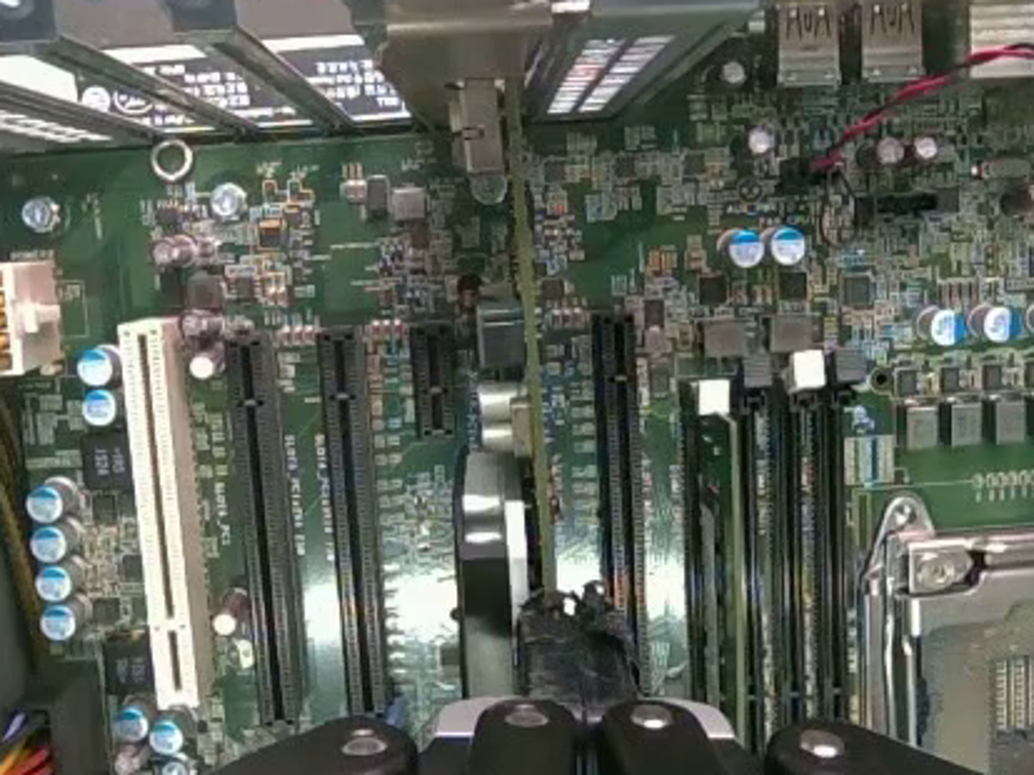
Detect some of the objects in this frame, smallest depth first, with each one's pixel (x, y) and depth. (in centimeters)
white expansion slot: [153, 368], 21.0 cm
silver capacitor: [56, 498], 21.7 cm
silver capacitor: [51, 543], 21.7 cm
silver capacitor: [66, 621], 21.9 cm
black memory slot: [613, 336], 22.0 cm
black memory slot: [340, 353], 22.0 cm
black memory slot: [430, 346], 22.1 cm
silver capacitor: [233, 608], 22.4 cm
silver capacitor: [173, 731], 22.4 cm
black memory slot: [260, 513], 22.6 cm
black memory slot: [787, 548], 23.0 cm

